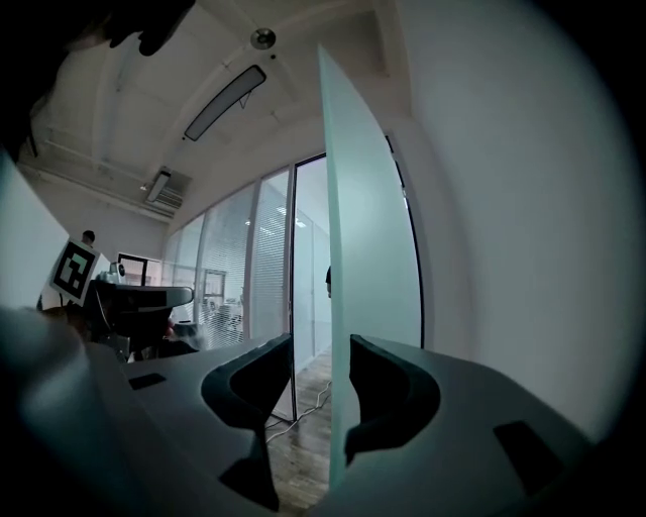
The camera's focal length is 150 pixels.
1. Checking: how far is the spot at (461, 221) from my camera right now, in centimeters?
66 cm.
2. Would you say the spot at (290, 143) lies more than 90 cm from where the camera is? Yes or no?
Yes.
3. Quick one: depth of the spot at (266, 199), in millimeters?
1399 mm.
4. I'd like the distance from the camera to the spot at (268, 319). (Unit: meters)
1.17 m.
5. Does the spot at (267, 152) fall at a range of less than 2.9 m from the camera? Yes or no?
Yes.
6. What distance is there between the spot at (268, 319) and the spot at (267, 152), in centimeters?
177 cm.
